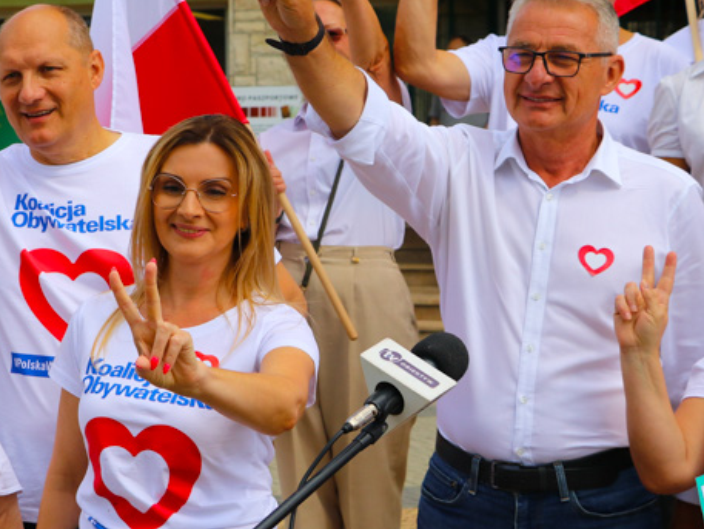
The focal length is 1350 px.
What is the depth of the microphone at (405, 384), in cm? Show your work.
Edges: (342, 428), (466, 348)
Physical size across the line of sight: about 25.0 cm
Size in the image = sqrt((466 - 342)^2 + (428 - 348)^2) = 148 px
Depth = focal length * physical size / size in the image = 1350 * 25.0 / 148 = 228.0 cm
